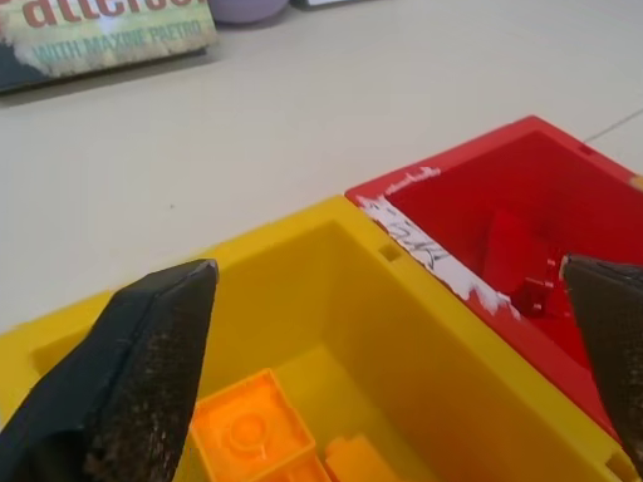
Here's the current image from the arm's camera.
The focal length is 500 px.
What's the z-distance of the spot at pixel x=16, y=367 from the camera?
A: 13.8 centimeters B: 7.0 centimeters
Answer:
A
I'm trying to tell which is farther from the camera, the spot at pixel x=466, y=358 or the spot at pixel x=214, y=74.
A: the spot at pixel x=214, y=74 B: the spot at pixel x=466, y=358
Answer:
A
Which has more distance from the camera: the spot at pixel x=369, y=390 or the spot at pixel x=389, y=279?
A: the spot at pixel x=389, y=279 B: the spot at pixel x=369, y=390
Answer:
B
